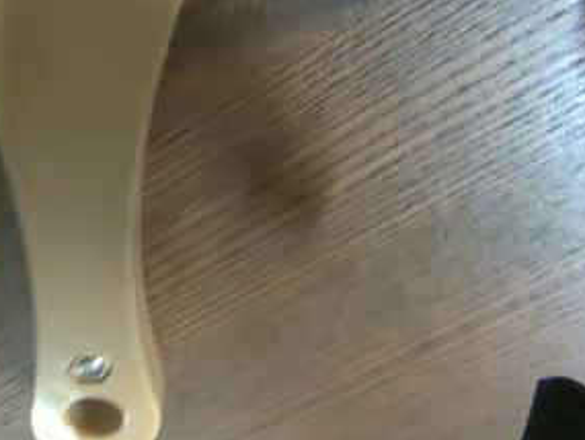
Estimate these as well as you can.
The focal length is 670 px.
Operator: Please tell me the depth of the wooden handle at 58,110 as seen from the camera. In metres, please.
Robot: The distance from the camera to the wooden handle at 58,110 is 0.091 m.
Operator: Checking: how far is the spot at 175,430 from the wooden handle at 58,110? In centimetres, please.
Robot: The estimated distance from the wooden handle at 58,110 to the spot at 175,430 is 9.0 cm.
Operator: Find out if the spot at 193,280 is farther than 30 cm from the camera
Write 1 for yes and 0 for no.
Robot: 0
